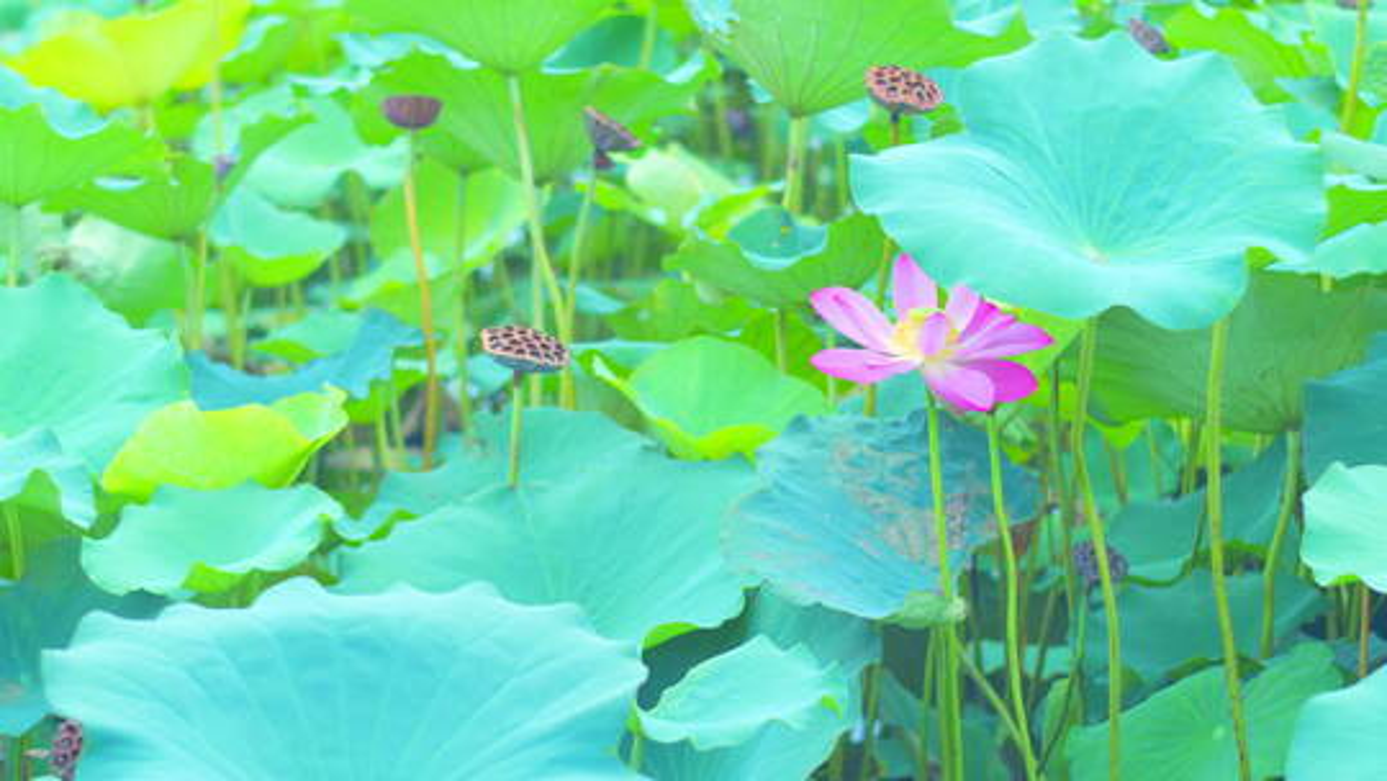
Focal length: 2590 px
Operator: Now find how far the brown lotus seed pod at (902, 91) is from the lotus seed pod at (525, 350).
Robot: 0.5m
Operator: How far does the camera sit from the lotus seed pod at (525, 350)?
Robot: 2.8m
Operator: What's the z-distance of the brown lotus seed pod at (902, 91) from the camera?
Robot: 2.9m
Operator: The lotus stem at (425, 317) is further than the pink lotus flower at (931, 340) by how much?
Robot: 1.0m
